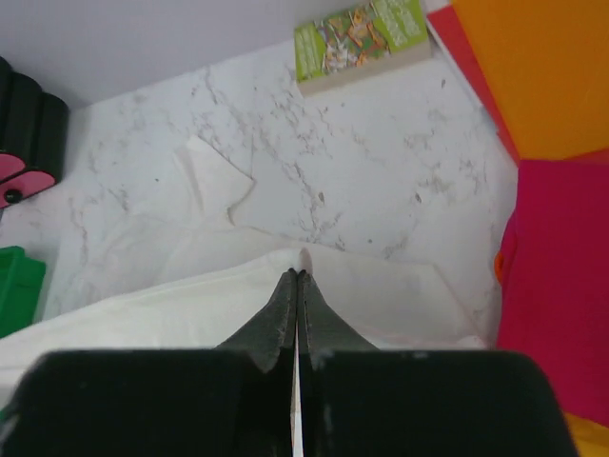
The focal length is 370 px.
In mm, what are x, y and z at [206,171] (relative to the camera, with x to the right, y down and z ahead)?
(-156, -94, 605)

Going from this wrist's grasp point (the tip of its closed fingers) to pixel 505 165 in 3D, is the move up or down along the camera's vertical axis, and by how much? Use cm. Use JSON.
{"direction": "up", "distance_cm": 9.7}

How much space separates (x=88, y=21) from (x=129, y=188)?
28.0cm

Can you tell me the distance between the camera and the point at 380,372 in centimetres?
3.3

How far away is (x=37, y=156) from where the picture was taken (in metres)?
0.688

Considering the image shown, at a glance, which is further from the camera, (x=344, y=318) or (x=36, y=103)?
(x=36, y=103)

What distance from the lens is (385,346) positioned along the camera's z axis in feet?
1.364

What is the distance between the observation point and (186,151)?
0.639 meters

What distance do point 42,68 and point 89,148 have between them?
0.164 meters

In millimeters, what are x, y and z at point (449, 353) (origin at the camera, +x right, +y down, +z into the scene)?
(13, 11, 34)

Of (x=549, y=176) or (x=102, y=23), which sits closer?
(x=549, y=176)

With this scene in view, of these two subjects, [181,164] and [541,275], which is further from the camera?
[181,164]

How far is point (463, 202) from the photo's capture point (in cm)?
44.3

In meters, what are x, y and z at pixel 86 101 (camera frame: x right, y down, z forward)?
(-0.462, -0.273, 0.785)

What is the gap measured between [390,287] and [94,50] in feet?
2.159

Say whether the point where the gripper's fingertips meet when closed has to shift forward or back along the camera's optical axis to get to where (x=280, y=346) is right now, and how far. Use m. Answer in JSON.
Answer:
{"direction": "back", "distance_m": 0.070}

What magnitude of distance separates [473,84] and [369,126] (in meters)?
0.141

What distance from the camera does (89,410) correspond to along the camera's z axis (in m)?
0.031

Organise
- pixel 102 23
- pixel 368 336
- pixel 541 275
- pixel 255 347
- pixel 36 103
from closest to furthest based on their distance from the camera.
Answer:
1. pixel 255 347
2. pixel 541 275
3. pixel 368 336
4. pixel 102 23
5. pixel 36 103

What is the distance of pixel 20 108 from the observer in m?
0.681

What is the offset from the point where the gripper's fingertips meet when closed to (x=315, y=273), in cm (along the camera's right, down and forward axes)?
(1.8, 3.6, 32.9)

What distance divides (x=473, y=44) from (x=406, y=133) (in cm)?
14.7

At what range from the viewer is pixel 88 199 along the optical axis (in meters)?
0.688

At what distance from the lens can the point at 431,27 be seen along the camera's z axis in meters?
0.527

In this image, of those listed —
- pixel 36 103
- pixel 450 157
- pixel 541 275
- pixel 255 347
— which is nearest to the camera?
pixel 255 347

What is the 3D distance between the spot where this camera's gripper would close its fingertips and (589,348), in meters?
0.285

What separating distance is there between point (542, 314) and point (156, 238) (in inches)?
20.59
